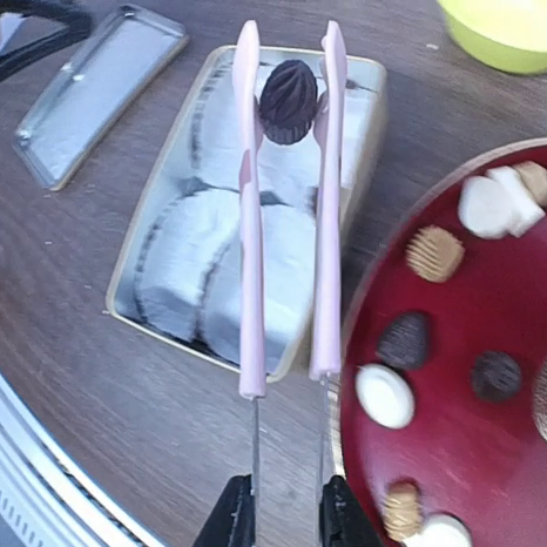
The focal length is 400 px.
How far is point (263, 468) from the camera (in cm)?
22.8
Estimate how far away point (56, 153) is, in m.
0.33
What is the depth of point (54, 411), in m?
0.28
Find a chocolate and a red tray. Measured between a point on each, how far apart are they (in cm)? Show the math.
Chocolate: at (405, 340), depth ≈ 20.2 cm
Red tray: at (532, 504), depth ≈ 17.8 cm
Gap in the image plane ≈ 13.1 cm
Depth gap = 20.2 − 17.8 = 2.4 cm
Total distance = √(gap in the image plane² + depth gap²) = √(13.1² + 2.4²) = 13.3 cm
